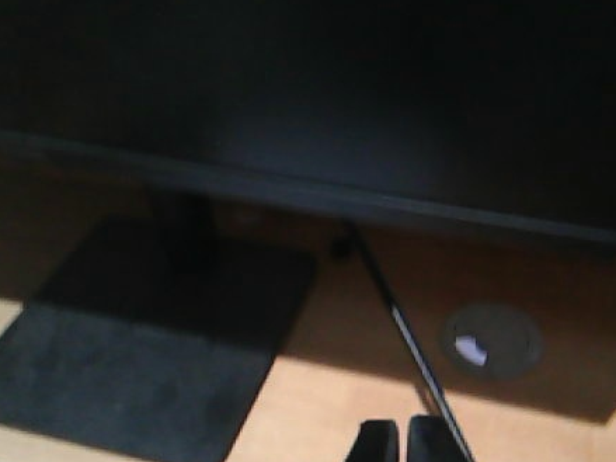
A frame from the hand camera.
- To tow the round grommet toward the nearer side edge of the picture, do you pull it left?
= no
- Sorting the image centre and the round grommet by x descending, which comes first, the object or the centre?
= the object
